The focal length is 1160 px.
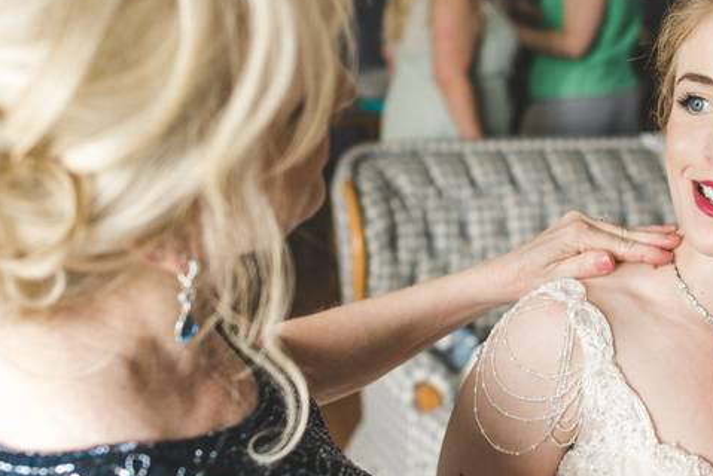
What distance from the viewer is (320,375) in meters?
1.22

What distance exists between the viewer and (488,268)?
53.4 inches

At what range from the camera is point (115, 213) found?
0.70 metres

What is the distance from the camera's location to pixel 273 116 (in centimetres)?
71

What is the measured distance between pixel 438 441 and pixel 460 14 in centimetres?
179

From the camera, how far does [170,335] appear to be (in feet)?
2.68

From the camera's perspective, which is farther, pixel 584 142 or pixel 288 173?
pixel 584 142

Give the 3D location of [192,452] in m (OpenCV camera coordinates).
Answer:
(-0.11, 0.14, 0.79)

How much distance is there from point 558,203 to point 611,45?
3.85 feet

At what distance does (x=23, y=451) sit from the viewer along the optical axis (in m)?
0.77

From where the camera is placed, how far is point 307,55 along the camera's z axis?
72 centimetres

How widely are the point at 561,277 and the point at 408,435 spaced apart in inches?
54.7

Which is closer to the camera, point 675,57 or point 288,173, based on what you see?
point 288,173

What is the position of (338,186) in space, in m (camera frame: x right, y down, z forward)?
(-0.05, -0.14, 3.22)

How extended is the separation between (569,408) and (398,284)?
6.26ft

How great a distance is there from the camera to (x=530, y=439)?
4.10 feet

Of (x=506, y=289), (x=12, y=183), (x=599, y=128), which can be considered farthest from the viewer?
(x=599, y=128)

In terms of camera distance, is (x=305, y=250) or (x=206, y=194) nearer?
(x=206, y=194)

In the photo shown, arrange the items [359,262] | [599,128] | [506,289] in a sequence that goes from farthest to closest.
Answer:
[599,128] > [359,262] > [506,289]

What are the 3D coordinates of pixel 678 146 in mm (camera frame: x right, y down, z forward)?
(378, -109, 1332)

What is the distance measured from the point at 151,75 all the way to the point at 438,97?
3.46m

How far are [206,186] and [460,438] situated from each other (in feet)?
2.16

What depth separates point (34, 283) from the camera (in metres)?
0.73
